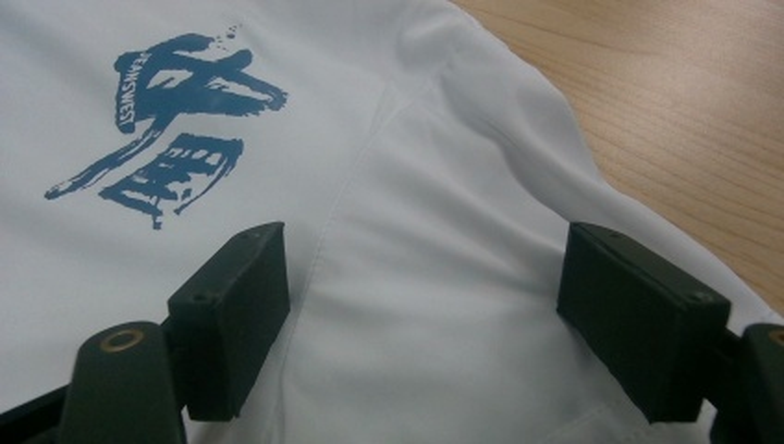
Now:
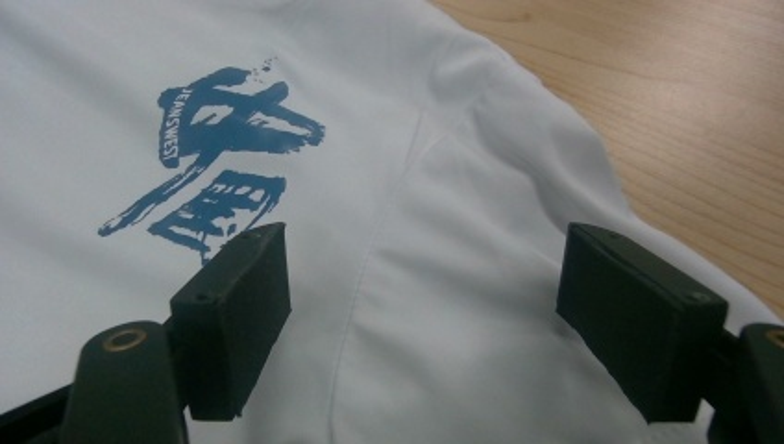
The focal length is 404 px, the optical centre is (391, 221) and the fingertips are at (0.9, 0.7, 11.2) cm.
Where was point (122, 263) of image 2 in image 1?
[72, 228]
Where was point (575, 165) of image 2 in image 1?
[544, 129]
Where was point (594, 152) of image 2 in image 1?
[562, 115]
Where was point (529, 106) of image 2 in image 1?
[497, 70]
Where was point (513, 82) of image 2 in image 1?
[480, 45]
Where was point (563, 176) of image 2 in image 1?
[532, 141]
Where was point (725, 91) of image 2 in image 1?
[696, 64]
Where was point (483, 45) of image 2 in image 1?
[451, 10]
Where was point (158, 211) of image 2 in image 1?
[111, 176]
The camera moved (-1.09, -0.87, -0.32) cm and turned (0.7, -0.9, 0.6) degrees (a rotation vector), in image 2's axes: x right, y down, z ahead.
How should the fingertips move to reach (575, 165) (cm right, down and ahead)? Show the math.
Same point in image 1: (544, 129)
Lens distortion: small
Without the rotation = (544, 129) rotated by (-0.7, 0.9, -0.6) degrees = (550, 132)
Parallax in y = 132 − 165 = -33 px
Pixels from centre = 132 − 221 = -89 px
Depth = (focal length × move down − pixels from centre × move ahead) ÷ parallax = (404 × (-0.87) − (-89) × (-0.32)) ÷ (-33) = (-351.48 − 28.48) ÷ (-33) = -379.96 ÷ (-33) = 11.5 cm
Right of the camera = (x − centre x) × depth ÷ focal length = (575 − 391) × 11.5 ÷ 404 = 5.2 cm
Down from the camera = (y − centre y) × depth ÷ focal length = (165 − 221) × 11.5 ÷ 404 = -1.6 cm
From the fingertips = (right, down, depth) − fingertips = (5.2, -1.6, 11.5) − (0.9, 0.7, 11.2) = (4.3, -2.3, 0.3) cm
Between the fingers? no
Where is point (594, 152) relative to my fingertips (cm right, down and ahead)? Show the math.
Same point in image 1: (562, 115)
Lens distortion: small
Without the rotation = (562, 115) rotated by (-0.7, 0.9, -0.6) degrees = (568, 118)
Parallax in y = 118 − 152 = -34 px
Pixels from centre = 118 − 221 = -103 px
Depth = (focal length × move down − pixels from centre × move ahead) ÷ parallax = (404 × (-0.87) − (-103) × (-0.32)) ÷ (-34) = (-351.48 − 32.96) ÷ (-34) = -384.44 ÷ (-34) = 11.3 cm
Right of the camera = (x − centre x) × depth ÷ focal length = (594 − 391) × 11.3 ÷ 404 = 5.7 cm
Down from the camera = (y − centre y) × depth ÷ focal length = (152 − 221) × 11.3 ÷ 404 = -1.9 cm
From the fingertips = (right, down, depth) − fingertips = (5.7, -1.9, 11.3) − (0.9, 0.7, 11.2) = (4.8, -2.6, 0.1) cm
Between the fingers? no
